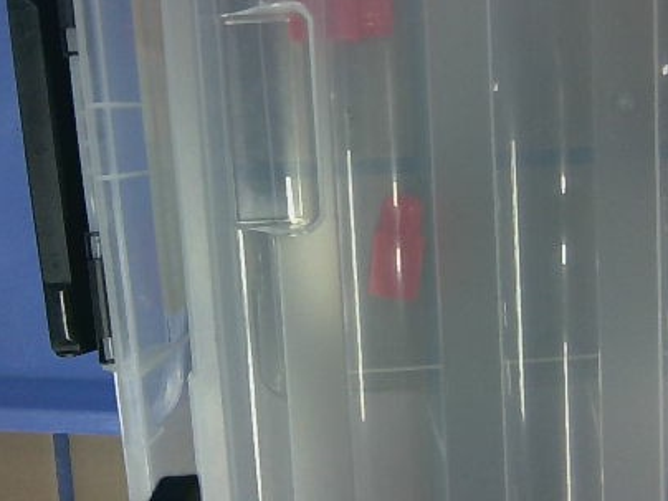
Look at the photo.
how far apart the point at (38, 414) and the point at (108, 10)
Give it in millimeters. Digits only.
280
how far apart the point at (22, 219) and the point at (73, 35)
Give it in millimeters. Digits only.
212
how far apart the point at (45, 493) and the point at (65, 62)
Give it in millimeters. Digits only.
312
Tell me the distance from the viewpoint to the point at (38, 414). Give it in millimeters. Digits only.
480
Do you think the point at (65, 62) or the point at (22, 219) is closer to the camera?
point at (65, 62)
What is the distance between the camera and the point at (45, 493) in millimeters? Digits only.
508
